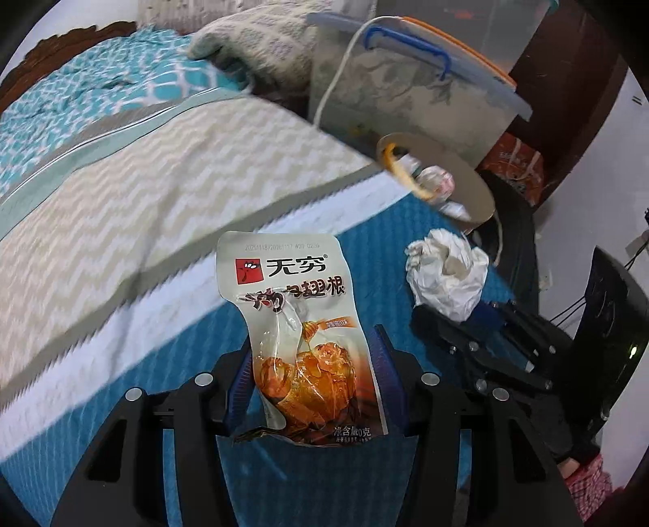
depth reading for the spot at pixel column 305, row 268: 14.4 cm
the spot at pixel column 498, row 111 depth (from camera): 27.4 cm
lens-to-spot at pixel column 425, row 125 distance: 37.3 cm
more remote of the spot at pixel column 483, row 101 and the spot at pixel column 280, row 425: The spot at pixel column 483, row 101
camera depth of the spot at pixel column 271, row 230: 20.1 cm
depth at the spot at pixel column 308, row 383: 9.9 cm
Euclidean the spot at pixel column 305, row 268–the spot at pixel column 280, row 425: 8.6 cm
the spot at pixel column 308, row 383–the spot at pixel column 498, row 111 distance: 48.6 cm
